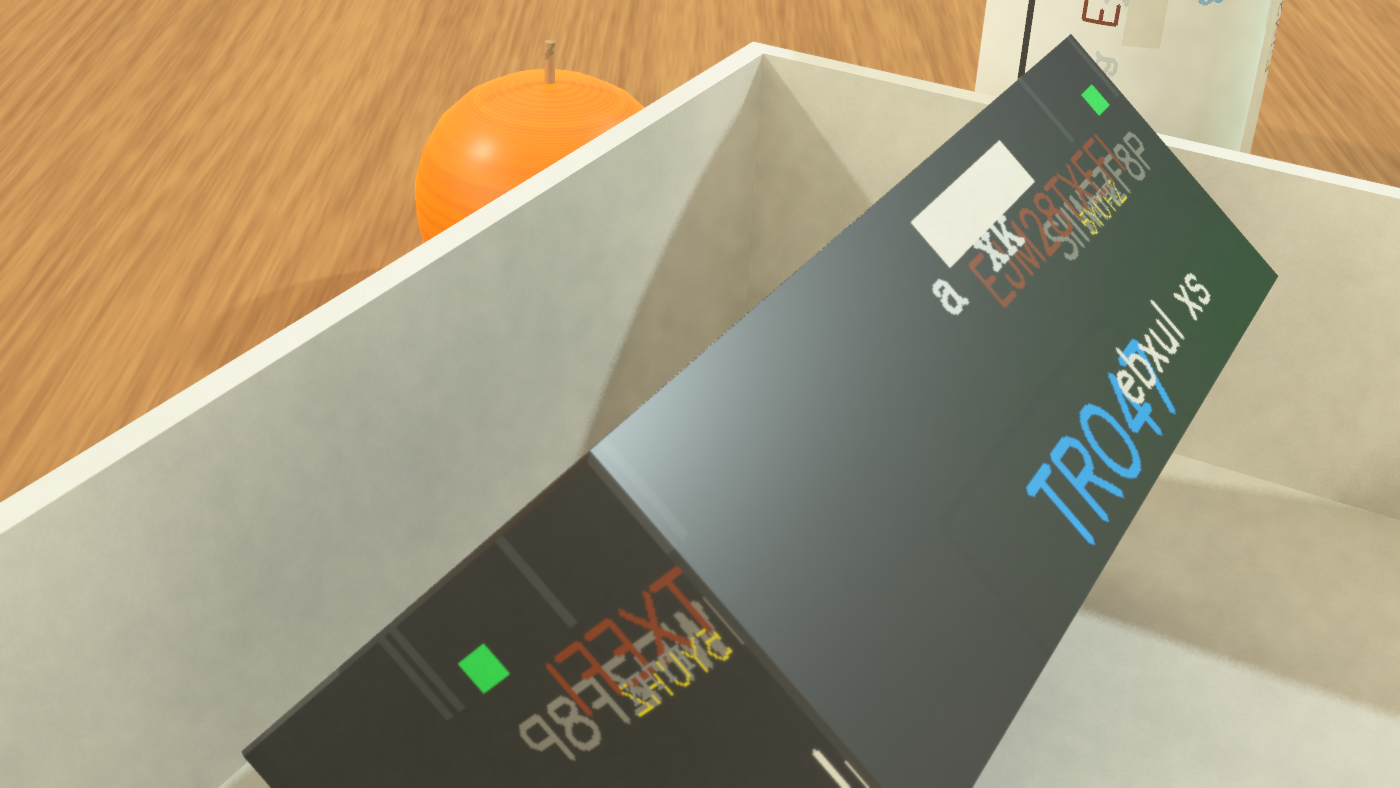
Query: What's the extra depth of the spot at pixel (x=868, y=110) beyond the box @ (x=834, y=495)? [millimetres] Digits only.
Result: 188
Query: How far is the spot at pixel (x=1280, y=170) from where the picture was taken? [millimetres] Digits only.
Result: 368
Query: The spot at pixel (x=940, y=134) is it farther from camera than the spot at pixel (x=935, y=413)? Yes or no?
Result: yes
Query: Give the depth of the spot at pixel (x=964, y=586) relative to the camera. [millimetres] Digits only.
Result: 225
